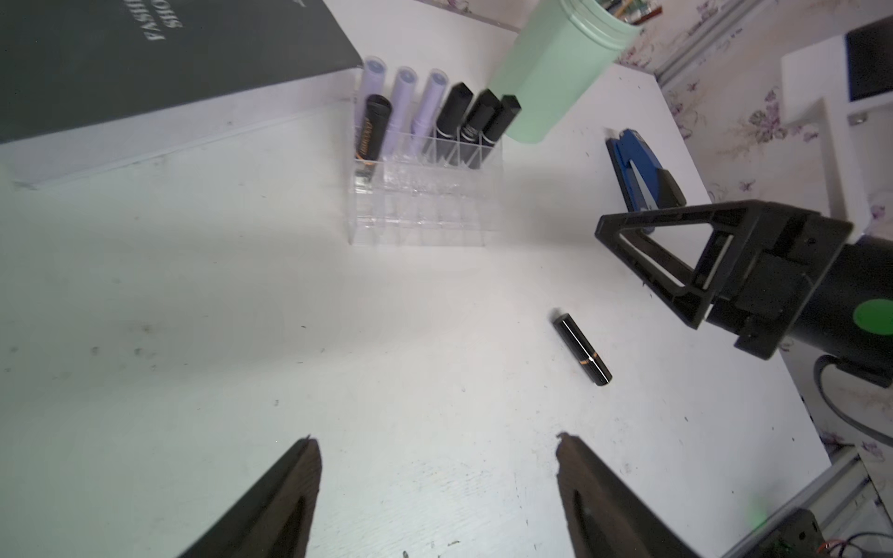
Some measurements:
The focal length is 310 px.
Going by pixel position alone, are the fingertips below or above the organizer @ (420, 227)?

below

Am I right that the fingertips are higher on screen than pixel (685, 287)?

no

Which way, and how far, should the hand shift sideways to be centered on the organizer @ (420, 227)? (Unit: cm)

2.1 left

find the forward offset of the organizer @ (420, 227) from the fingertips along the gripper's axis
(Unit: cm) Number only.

24.3

